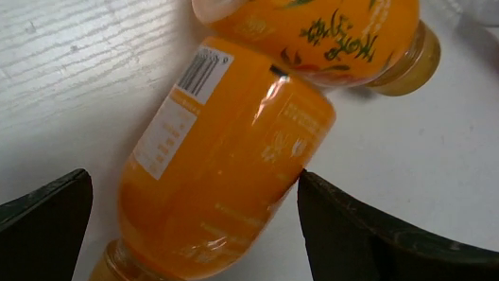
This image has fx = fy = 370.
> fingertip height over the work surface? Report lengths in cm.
roughly 3.9 cm
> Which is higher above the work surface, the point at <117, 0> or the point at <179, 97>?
the point at <179, 97>
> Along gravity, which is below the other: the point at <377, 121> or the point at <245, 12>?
the point at <377, 121>
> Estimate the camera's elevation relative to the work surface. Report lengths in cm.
roughly 18.2 cm
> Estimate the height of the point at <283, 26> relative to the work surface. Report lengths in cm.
roughly 5.9 cm
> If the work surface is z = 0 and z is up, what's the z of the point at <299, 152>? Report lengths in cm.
roughly 6.4 cm
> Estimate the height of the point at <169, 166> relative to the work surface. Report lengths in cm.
roughly 5.4 cm
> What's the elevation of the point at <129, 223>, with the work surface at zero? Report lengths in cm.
roughly 4.4 cm
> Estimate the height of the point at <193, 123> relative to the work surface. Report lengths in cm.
roughly 5.5 cm
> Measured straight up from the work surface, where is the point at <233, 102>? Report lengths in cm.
roughly 6.2 cm
